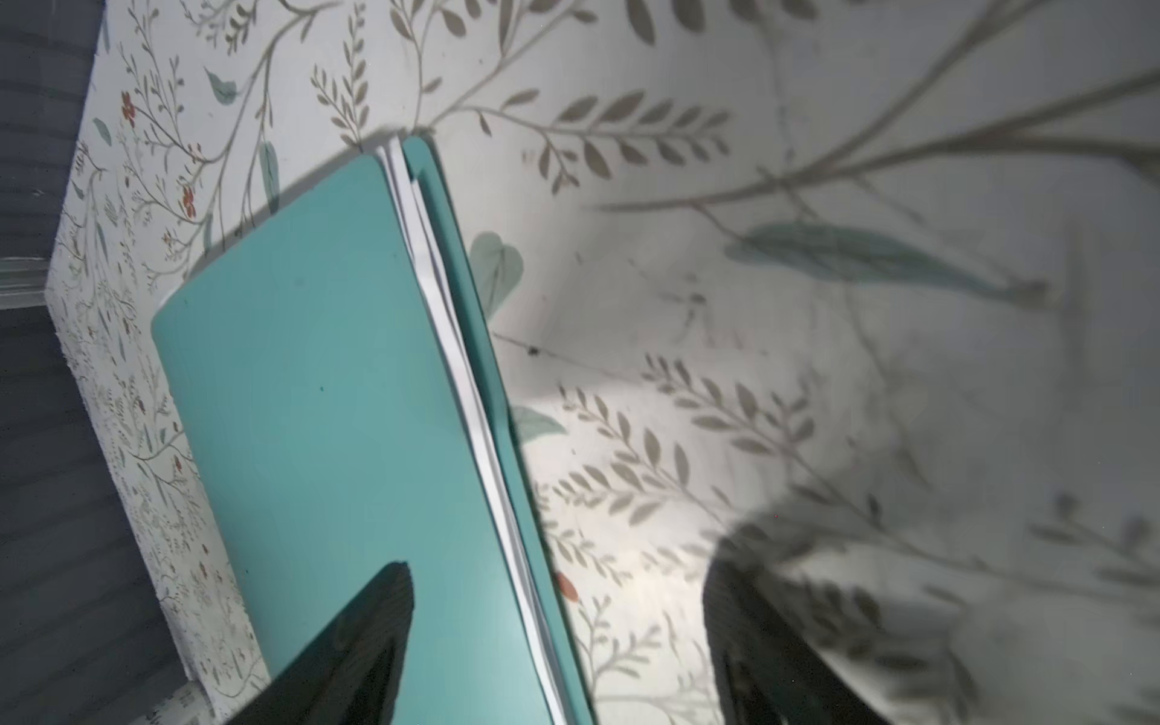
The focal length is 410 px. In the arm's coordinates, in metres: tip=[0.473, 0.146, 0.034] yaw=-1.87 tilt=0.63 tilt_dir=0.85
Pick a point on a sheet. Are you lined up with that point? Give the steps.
Sheet: pixel (807, 217)
Going straight down, the gripper lands at: (598, 534)
Gap right in the picture ≈ 0.040 m
Gap up in the picture ≈ 0.076 m
Picture right, in the arm's axes = (cos(yaw), sin(yaw)) = (cos(-1.87), sin(-1.87)) = (-0.295, -0.956)
Picture up, in the arm's axes = (-sin(yaw), cos(yaw)) = (0.956, -0.295)
Move = gap right × picture right + gap up × picture up = 0.040 × (-0.295, -0.956) + 0.076 × (0.956, -0.295) = (0.061, -0.061) m
New position = tip + move = (0.473, 0.146) + (0.061, -0.061) = (0.534, 0.085) m
Length of the move = √(0.061² + (-0.061)²) = 0.086 m
Lined up (within 0.02 m)? 0.086 ≥ 0.02, so no
